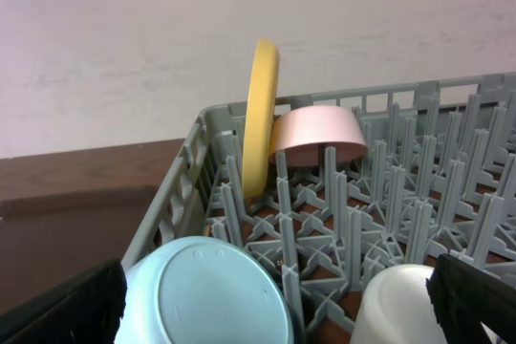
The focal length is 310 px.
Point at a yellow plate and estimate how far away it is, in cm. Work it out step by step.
Pixel: (266, 68)
Edge pixels: (251, 196), (268, 41)
Size in the image = sqrt((268 - 251)**2 + (196 - 41)**2) = 156 px
Real size ~ 14.9 cm
Distance = focal length * real size / size in the image = 310 * 14.9 / 156 = 29.6 cm
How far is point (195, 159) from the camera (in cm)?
36.4
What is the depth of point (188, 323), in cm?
14.6
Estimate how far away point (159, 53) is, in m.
0.550
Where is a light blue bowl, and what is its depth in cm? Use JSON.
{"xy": [204, 295], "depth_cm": 16.2}
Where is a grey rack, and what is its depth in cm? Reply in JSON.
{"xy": [492, 161], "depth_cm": 38.7}
